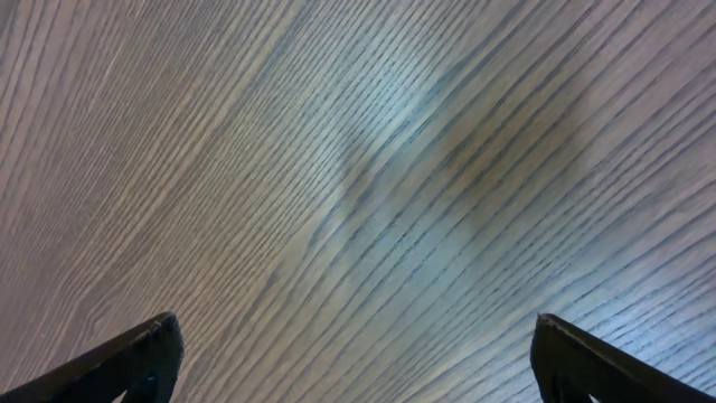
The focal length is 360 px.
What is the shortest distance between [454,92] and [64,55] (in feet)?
0.853

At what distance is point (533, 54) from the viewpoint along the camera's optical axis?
18.0 cm

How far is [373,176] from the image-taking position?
0.697 ft

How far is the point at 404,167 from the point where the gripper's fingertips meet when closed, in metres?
0.128

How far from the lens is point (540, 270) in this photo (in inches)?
7.93

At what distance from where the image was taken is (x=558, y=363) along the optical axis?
8.3 cm

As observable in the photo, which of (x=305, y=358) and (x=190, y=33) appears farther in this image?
(x=305, y=358)

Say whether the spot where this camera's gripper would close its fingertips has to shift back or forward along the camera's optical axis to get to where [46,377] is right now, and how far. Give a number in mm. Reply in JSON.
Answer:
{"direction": "back", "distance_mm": 34}

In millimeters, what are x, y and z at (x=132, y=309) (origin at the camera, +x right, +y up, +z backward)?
(-173, -85, -280)

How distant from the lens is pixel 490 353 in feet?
0.718

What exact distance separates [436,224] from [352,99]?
0.086m

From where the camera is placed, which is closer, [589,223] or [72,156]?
[589,223]

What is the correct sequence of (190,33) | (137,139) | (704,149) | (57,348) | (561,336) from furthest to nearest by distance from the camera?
(57,348) > (137,139) > (190,33) > (704,149) > (561,336)

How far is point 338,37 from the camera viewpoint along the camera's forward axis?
20.0 cm

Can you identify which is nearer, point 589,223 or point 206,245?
point 589,223

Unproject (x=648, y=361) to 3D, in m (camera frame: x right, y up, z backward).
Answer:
(0.162, -0.089, -0.198)

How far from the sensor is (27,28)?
24.7cm

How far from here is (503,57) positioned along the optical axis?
0.183 m

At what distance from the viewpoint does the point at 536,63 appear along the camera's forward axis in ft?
0.592

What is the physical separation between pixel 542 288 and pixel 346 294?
0.116 m

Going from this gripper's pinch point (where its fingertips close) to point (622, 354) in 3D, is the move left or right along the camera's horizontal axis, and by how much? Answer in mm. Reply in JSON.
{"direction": "right", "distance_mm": 52}

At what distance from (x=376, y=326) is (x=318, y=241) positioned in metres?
0.067

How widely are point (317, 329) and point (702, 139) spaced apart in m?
0.235

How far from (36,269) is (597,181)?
1.338 feet

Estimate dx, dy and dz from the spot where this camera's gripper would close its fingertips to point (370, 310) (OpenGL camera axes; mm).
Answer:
(10, -36, -137)

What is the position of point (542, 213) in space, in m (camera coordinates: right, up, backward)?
(0.101, -0.007, -0.195)

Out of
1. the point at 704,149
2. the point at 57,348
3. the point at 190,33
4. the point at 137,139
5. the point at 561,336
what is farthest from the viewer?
the point at 57,348
